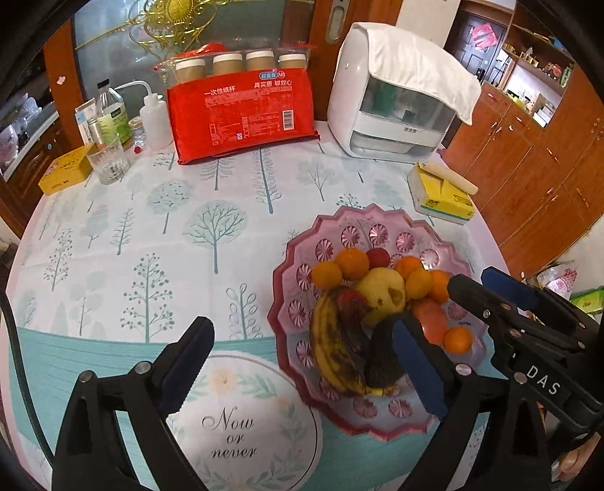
In this image, the depth of the spotted banana at pixel [327, 349] is roughly 20 cm.
Out of the dark avocado at pixel [381, 359] and the small red apple at pixel [378, 258], the one further from the camera is the small red apple.
The point at [314, 161] and the tree-print tablecloth at pixel [151, 234] differ in depth, and the closer of them is the tree-print tablecloth at pixel [151, 234].
Along the camera's viewing axis, the point at [358, 183] is 42 cm out.
